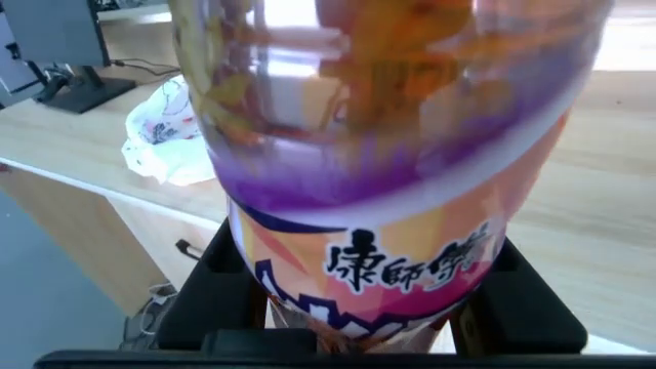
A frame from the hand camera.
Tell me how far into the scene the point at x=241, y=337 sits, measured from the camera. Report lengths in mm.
62
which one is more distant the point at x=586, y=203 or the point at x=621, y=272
point at x=586, y=203
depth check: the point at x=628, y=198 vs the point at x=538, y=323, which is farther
point at x=628, y=198
